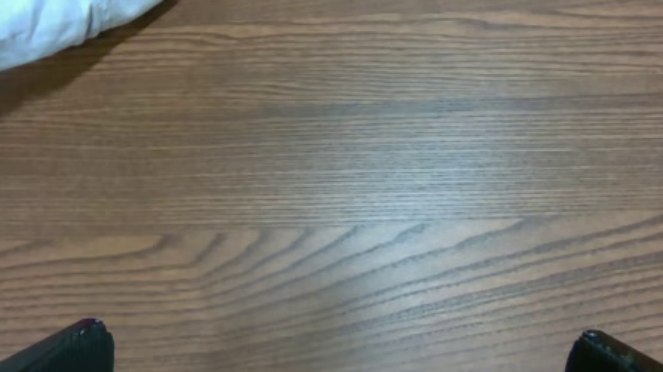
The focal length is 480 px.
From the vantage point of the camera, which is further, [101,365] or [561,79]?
[561,79]

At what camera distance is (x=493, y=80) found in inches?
13.99

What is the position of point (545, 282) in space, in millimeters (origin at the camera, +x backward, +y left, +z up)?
(-325, -146, -66)

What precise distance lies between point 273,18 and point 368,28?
7.3cm

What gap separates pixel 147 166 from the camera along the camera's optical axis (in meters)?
0.35

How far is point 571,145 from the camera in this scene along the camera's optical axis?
1.128 feet

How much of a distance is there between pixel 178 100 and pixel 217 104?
1.14 inches

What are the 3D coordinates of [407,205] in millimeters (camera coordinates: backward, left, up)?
(-337, -53, -13)

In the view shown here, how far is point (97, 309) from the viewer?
12.91 inches

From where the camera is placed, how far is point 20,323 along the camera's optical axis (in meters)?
0.33

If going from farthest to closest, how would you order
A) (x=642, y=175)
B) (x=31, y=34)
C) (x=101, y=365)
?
(x=642, y=175) > (x=31, y=34) > (x=101, y=365)

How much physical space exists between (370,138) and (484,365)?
0.564 ft

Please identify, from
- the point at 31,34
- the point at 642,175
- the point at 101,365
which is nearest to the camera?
the point at 101,365

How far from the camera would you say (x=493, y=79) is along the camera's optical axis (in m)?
0.36

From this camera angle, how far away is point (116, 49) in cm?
36.7

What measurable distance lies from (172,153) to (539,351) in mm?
287

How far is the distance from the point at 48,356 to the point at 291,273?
0.837 feet

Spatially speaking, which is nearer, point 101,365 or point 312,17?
point 101,365

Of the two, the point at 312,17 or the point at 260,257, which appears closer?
the point at 260,257

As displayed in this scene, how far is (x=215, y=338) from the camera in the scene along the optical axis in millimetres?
322

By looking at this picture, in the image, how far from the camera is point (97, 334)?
9.2cm

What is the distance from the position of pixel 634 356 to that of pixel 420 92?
0.963 ft

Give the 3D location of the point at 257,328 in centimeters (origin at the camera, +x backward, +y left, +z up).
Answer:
(-32.3, 4.9, -9.4)
